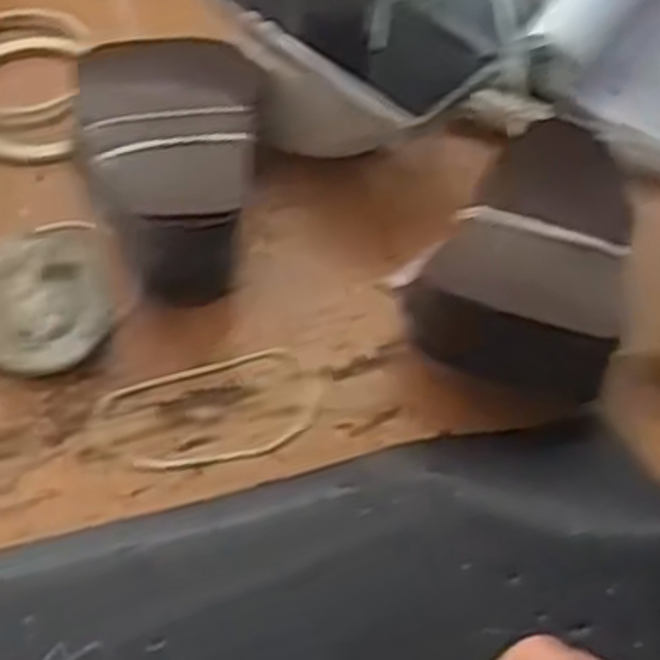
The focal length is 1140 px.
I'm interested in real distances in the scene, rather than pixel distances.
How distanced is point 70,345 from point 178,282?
6.0 centimetres

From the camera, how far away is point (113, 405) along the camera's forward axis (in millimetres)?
505

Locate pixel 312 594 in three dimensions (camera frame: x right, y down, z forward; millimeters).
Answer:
(-7, 99, 437)

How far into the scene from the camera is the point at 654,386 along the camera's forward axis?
53.7 centimetres

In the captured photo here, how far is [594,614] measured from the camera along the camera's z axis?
45.1 cm

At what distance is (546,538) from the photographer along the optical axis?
18.24 inches

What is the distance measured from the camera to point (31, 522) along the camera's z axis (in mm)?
465

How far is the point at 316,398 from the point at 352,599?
4.22 inches

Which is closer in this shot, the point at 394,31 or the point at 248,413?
the point at 248,413

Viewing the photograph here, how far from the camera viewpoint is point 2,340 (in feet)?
1.658

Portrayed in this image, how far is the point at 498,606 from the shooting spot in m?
0.449

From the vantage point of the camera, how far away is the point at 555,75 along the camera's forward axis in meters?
0.613

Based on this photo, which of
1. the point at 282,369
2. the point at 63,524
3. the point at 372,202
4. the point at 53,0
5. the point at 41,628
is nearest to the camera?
the point at 41,628

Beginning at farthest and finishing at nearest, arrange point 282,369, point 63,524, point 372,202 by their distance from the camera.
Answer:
point 372,202 > point 282,369 > point 63,524

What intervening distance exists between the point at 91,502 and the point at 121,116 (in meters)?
0.186

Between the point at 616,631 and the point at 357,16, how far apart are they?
1.292 feet

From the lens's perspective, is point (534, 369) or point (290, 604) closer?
point (290, 604)

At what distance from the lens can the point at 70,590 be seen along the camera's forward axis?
43.2 cm

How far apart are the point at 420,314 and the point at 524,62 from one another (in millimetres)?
176

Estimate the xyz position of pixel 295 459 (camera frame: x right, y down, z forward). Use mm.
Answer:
(-15, 56, 499)

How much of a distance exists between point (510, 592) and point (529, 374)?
96mm

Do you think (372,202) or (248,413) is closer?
(248,413)

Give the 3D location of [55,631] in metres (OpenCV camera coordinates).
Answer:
(-0.101, 0.111, 0.421)
